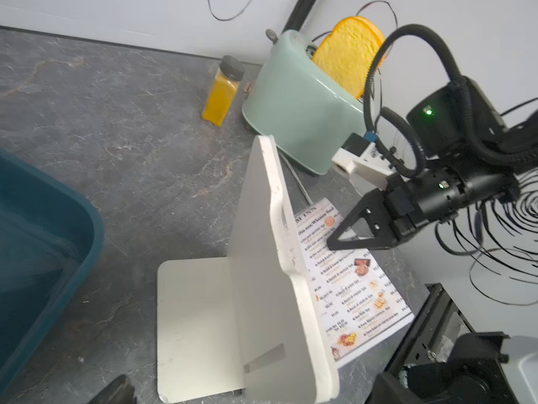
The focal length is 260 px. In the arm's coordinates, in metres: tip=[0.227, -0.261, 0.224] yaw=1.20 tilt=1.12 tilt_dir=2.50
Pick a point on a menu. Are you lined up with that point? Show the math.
Menu: at (366, 311)
Spot straight below the gripper: (142, 401)
Gap right in the image ~ 0.227 m
Gap up in the image ~ 0.090 m
Image right, in the arm's axes = (cos(yaw), sin(yaw)) = (cos(1.20), sin(1.20)) = (0.362, 0.932)
Image up, in the arm's axes = (-sin(yaw), cos(yaw)) = (-0.932, 0.362)
Move = gap right * image right + gap up * image up = 0.227 * (0.362, 0.932) + 0.090 * (-0.932, 0.362) = (-0.002, 0.244) m
New position = tip + move = (0.227, -0.261) + (-0.002, 0.244) = (0.225, -0.017) m
Length of the move = sqrt((-0.002)**2 + 0.244**2) = 0.244 m
Lined up (within 0.02 m)? 0.244 >= 0.02, so no
